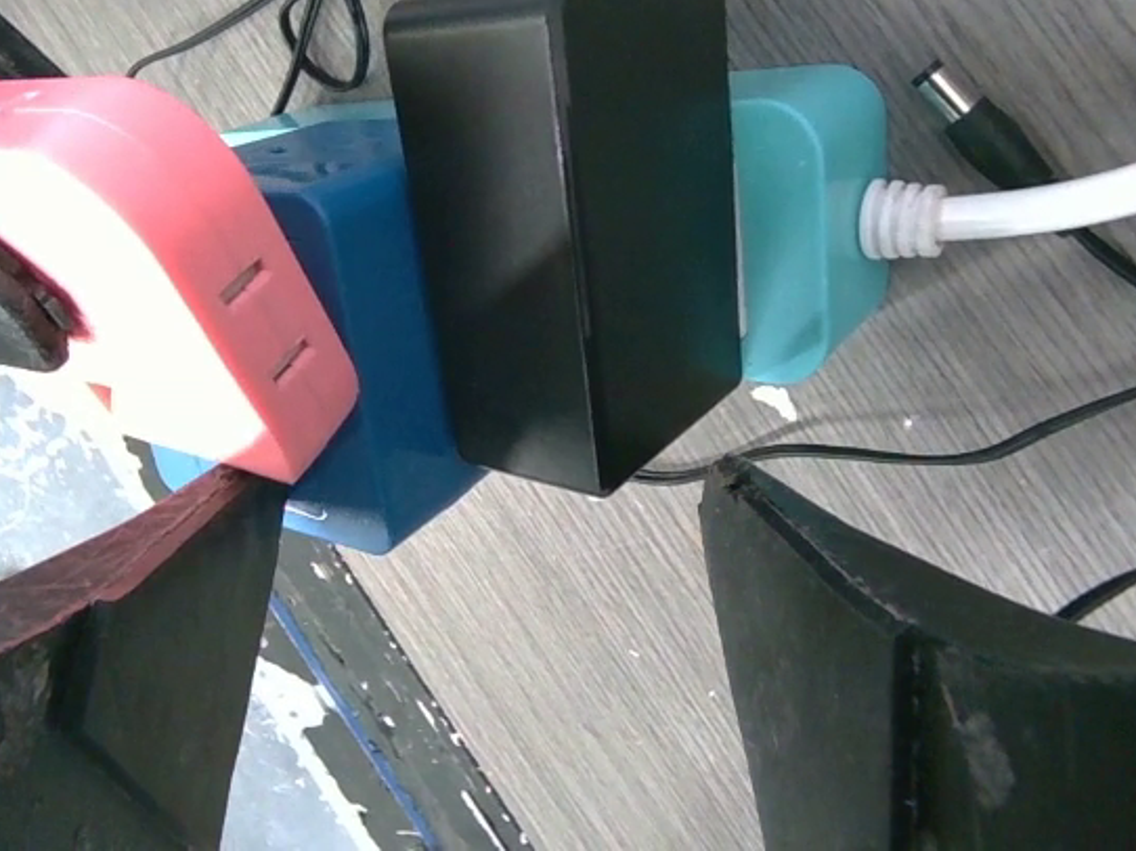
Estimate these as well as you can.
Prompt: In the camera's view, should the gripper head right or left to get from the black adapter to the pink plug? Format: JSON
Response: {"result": "left"}

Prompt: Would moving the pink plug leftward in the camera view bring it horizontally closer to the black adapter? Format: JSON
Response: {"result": "no"}

